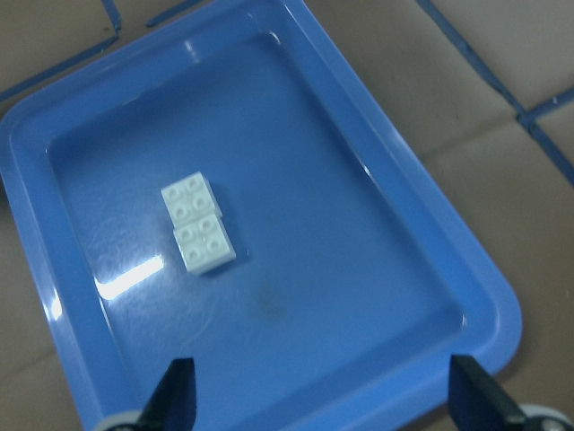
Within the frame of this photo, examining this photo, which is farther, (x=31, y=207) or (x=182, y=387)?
(x=31, y=207)

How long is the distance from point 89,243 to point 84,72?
0.148 meters

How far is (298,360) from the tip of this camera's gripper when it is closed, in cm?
12.7

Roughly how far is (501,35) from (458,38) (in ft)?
0.100

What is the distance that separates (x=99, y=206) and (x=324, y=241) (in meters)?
0.178

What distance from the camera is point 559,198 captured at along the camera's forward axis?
278 mm

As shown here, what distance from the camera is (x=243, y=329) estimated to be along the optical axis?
11.41 inches

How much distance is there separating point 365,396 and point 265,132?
0.197 metres

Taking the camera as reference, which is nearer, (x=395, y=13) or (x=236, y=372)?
(x=236, y=372)

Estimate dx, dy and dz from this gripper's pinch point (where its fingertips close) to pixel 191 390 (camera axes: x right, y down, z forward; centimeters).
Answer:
(-4.5, 0.0, -2.0)

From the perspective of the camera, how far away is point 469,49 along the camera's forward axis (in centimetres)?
30.8

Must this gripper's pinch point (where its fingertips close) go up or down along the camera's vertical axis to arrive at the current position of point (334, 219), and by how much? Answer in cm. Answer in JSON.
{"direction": "up", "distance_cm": 5.5}

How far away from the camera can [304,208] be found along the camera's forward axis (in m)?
0.301

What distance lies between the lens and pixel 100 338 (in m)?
0.287

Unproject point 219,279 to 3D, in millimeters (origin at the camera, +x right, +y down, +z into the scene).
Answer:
(-53, 48, 299)

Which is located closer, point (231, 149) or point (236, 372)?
point (236, 372)

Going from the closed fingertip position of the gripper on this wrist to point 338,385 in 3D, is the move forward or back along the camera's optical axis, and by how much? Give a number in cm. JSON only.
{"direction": "forward", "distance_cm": 11.4}

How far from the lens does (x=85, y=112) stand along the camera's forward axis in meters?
0.342

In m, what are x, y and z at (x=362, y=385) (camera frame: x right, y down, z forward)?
(0.046, 0.113, 0.271)

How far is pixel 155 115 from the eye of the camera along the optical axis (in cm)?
33.3

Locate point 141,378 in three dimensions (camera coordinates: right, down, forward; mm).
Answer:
(-106, 116, 289)

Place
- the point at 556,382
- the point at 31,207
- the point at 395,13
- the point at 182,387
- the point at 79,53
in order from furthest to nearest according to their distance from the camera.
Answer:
1. the point at 79,53
2. the point at 395,13
3. the point at 31,207
4. the point at 556,382
5. the point at 182,387

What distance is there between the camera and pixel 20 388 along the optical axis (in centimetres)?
30.7

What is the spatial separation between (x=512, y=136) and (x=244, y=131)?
194 mm

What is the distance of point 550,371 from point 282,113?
25.2 cm

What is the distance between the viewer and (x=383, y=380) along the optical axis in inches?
10.57

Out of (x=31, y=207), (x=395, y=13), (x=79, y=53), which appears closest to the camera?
(x=31, y=207)
